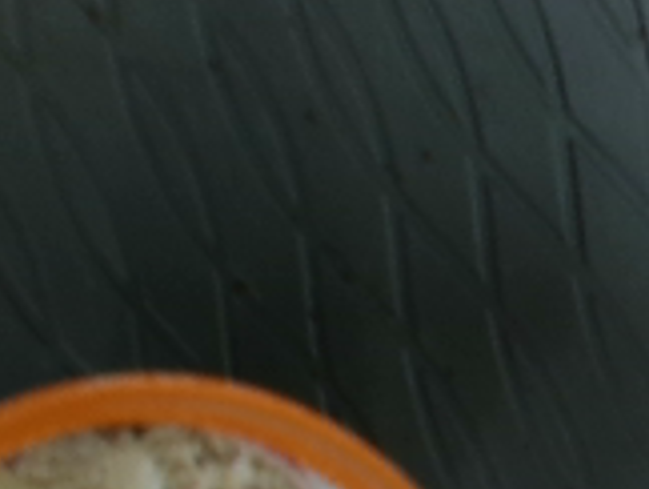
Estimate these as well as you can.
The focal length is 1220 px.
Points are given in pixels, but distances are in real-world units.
[INFO] point-to-point distance the spot at pixel [554, 454]–the spot at pixel [346, 170]: 3.8 centimeters
[INFO] measured depth of the spot at pixel [110, 54]: 13.3 centimeters
[INFO] the spot at pixel [402, 174] z distance from camera: 13.1 centimeters
[INFO] distance camera to the spot at pixel [554, 454]: 12.9 centimeters
